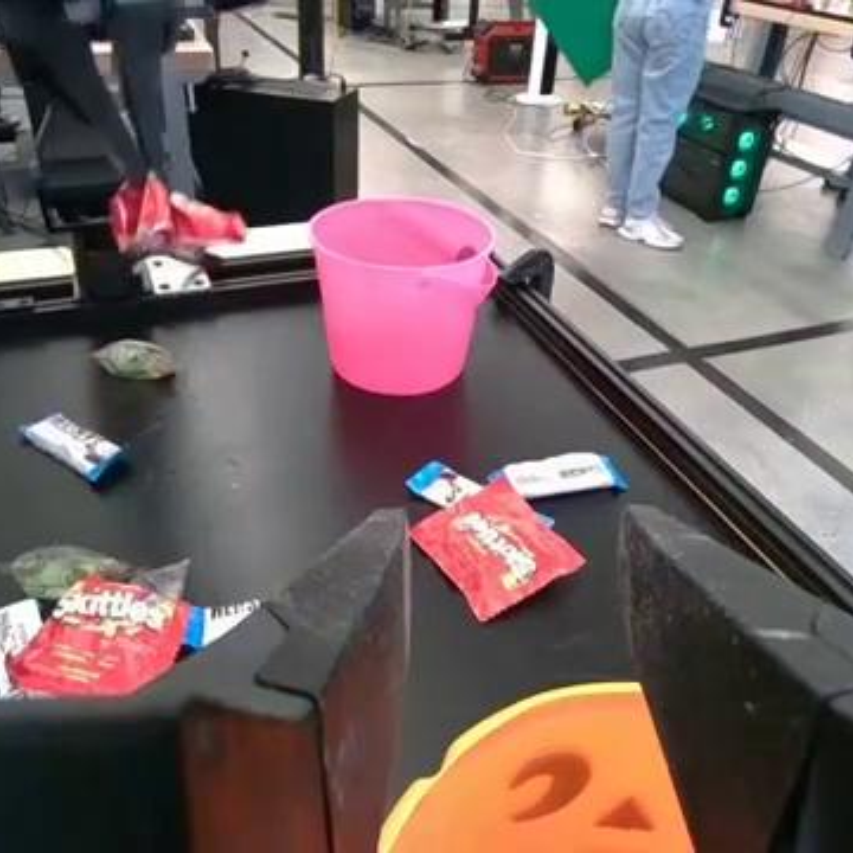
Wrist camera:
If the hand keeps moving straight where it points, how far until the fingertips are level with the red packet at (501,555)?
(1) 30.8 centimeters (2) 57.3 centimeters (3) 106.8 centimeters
(1)
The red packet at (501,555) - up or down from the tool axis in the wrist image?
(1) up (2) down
(2)
